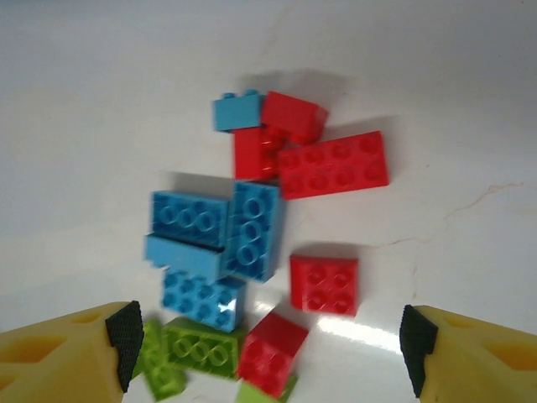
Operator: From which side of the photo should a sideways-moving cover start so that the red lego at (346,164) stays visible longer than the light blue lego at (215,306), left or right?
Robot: left
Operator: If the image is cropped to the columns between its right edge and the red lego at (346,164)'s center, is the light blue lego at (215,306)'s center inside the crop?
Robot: no
